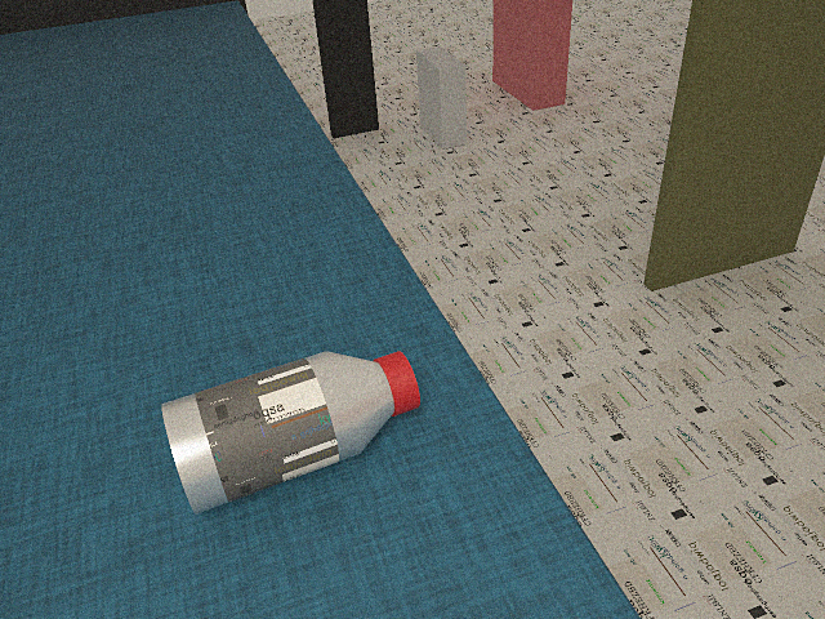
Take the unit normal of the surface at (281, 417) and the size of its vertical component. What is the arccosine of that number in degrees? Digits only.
40

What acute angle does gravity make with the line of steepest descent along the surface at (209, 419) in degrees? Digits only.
71

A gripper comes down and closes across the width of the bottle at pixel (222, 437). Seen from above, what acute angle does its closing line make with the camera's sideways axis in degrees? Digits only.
69

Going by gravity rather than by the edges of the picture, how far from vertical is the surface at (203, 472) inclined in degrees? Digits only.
25

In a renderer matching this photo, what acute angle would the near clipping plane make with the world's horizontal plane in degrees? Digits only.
53

